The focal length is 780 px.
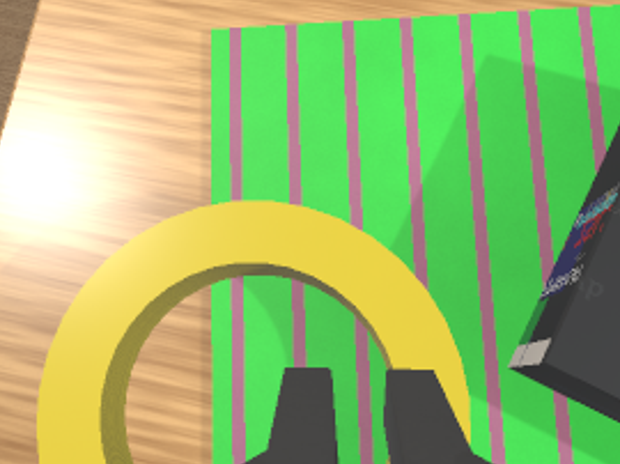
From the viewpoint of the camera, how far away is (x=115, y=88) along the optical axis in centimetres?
24.2

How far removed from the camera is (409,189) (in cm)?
22.9

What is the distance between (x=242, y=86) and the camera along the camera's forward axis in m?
0.237

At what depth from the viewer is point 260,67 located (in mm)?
238

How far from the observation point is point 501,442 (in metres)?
0.215

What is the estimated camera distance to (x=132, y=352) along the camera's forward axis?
0.706 ft

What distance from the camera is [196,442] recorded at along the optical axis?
220 mm

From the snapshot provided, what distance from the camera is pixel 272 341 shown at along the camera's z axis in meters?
0.222

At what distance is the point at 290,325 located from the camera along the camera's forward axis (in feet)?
0.730
